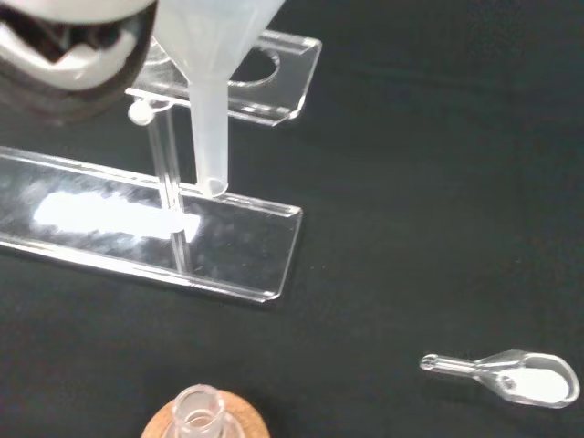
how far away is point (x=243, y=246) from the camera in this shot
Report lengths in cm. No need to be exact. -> 47cm.
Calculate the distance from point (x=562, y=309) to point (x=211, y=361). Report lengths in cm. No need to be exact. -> 28cm.
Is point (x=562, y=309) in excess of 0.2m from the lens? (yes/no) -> Yes.
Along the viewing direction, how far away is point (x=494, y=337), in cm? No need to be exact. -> 43cm.
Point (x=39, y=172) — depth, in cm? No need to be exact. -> 51cm.
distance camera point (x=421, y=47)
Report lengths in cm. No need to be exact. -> 68cm.
